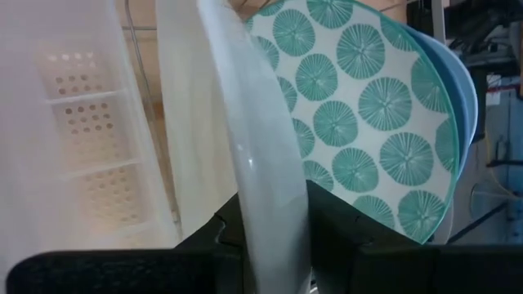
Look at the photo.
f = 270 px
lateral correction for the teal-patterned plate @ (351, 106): right
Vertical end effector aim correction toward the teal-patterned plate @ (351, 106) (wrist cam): up
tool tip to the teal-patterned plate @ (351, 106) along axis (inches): 3.0
